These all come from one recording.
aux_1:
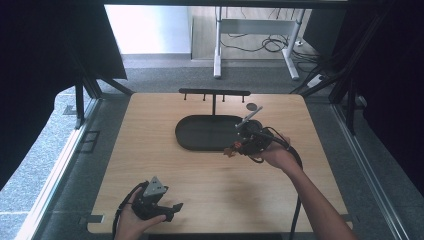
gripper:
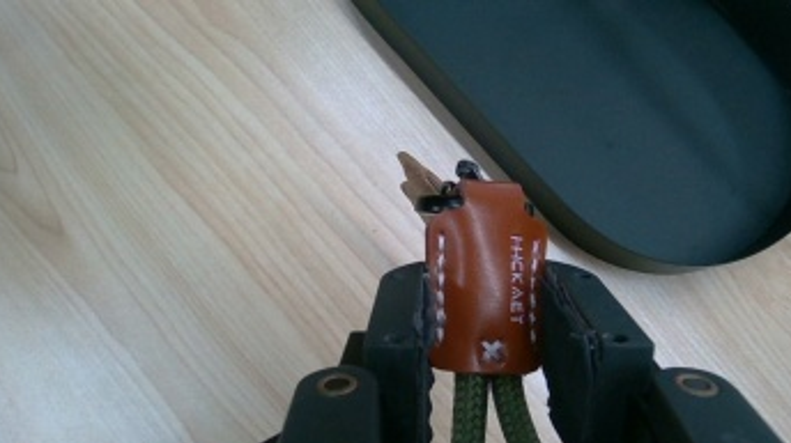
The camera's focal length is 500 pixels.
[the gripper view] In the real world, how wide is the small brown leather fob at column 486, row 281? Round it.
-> 2 centimeters
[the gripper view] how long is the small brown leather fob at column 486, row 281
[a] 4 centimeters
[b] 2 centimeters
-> a
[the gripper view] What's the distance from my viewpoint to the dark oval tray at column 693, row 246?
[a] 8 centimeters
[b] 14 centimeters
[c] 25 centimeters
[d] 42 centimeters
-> c
